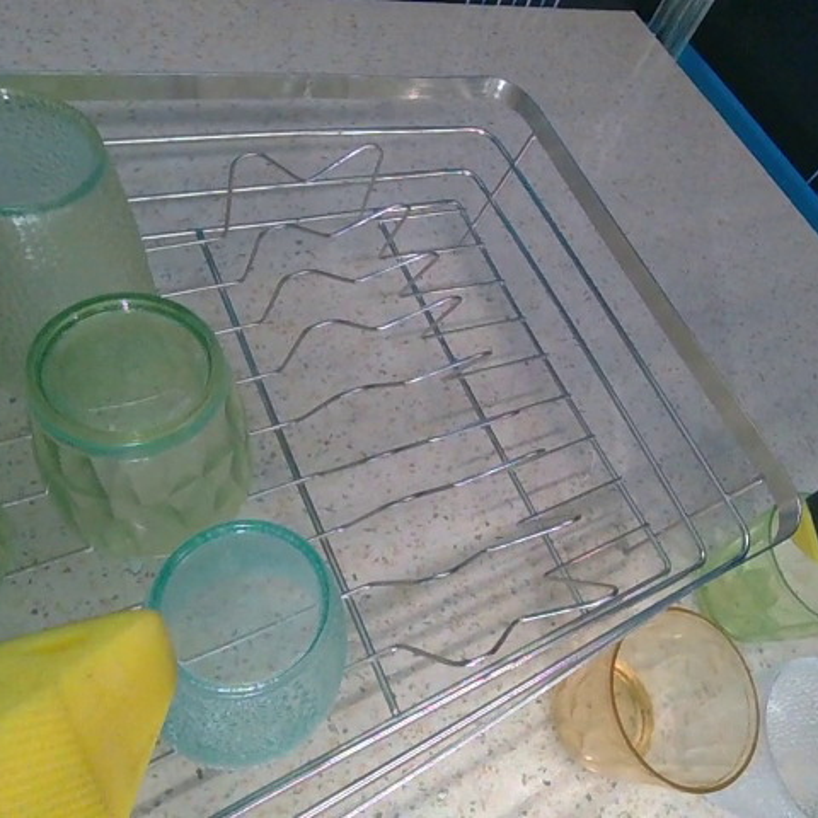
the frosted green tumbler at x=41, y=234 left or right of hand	left
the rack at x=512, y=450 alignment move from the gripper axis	right 6 millimetres / down 133 millimetres
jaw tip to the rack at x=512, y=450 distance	310 millimetres
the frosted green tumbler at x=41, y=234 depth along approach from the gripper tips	153 millimetres
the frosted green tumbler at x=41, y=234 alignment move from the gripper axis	left 155 millimetres / up 25 millimetres
